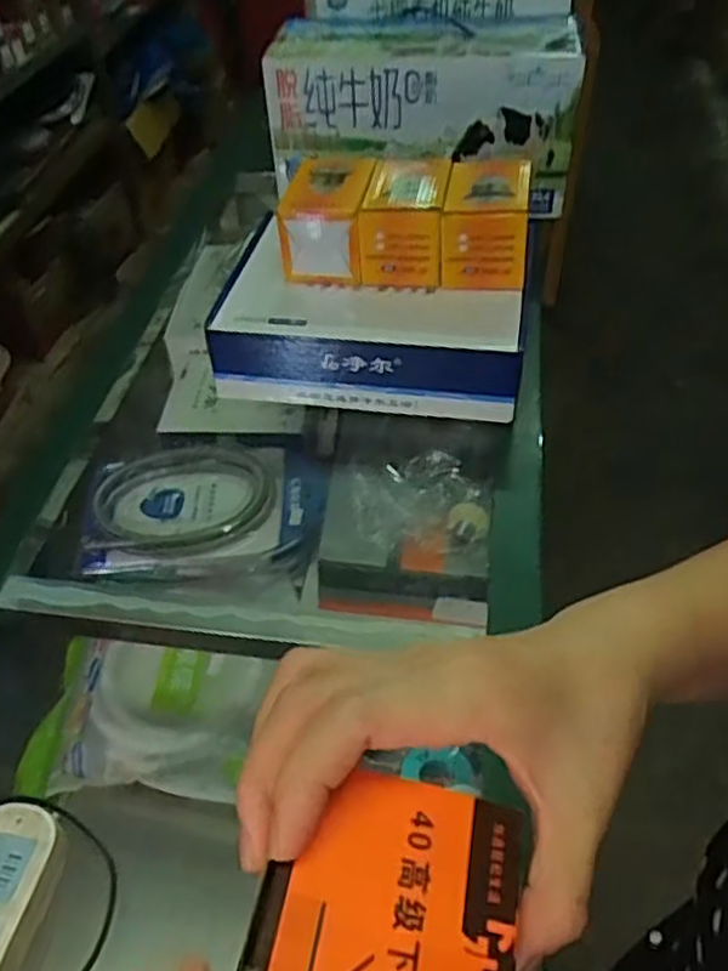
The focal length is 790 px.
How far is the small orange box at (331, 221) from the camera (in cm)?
73.1
